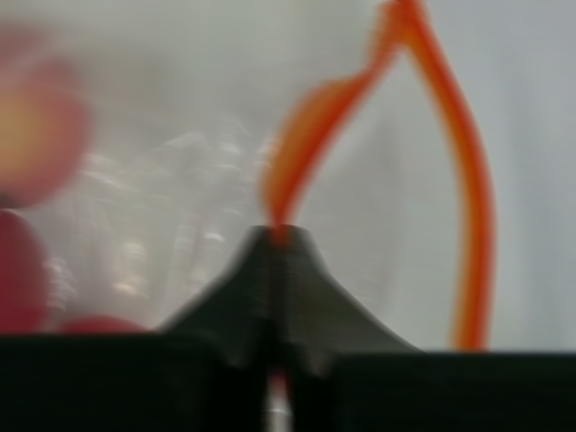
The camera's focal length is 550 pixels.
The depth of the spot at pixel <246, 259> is 117 mm.
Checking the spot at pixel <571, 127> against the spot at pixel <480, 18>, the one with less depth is the spot at pixel <480, 18>.
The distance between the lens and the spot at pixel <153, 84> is 290 mm.
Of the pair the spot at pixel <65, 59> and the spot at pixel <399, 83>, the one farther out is the spot at pixel <399, 83>.
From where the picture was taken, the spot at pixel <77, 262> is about 266 mm away.
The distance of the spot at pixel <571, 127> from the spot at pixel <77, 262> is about 519 mm.
